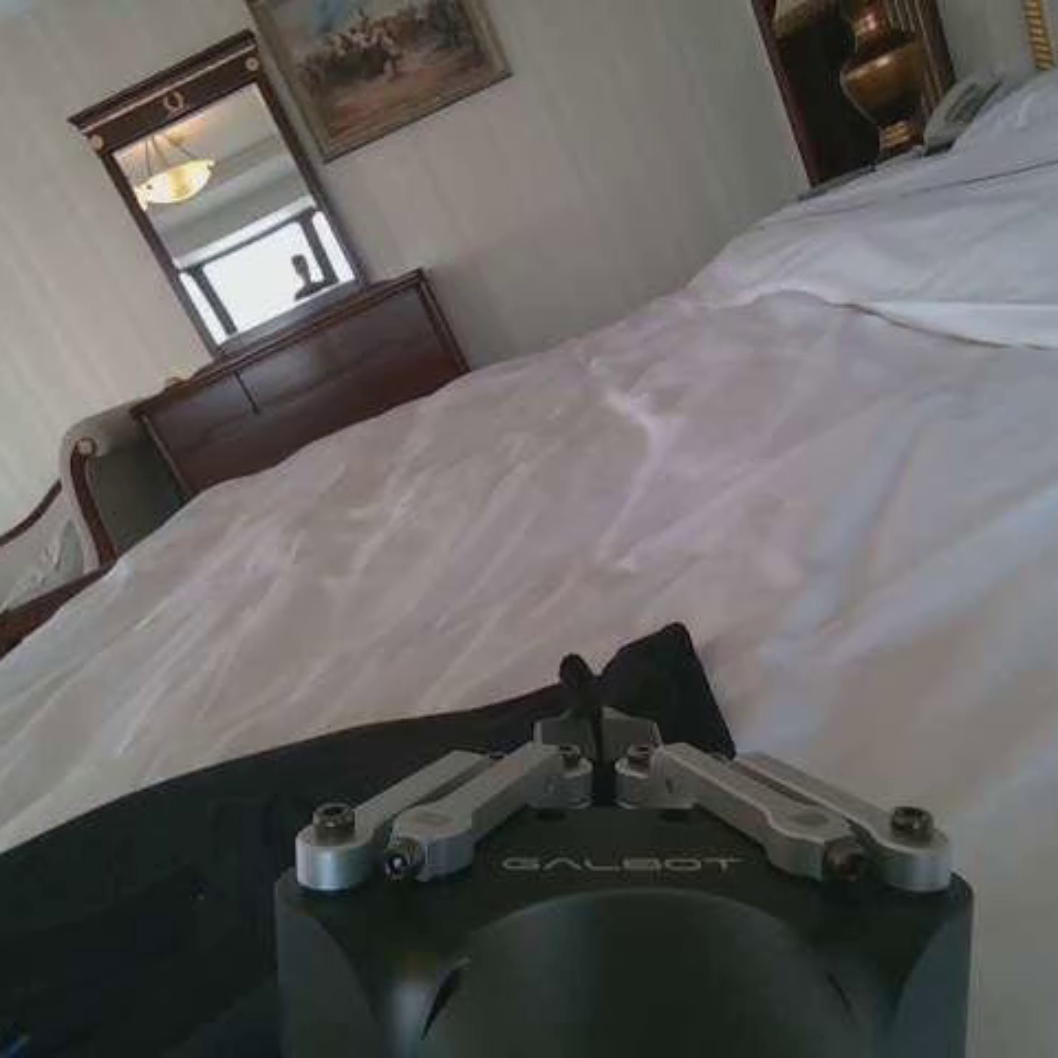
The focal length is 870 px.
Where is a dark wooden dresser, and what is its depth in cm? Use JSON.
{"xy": [380, 351], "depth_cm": 307.2}
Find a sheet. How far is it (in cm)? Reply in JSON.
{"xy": [953, 556], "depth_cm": 37.5}
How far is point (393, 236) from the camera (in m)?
3.431
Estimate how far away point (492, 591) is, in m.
0.583
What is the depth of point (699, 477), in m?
0.598
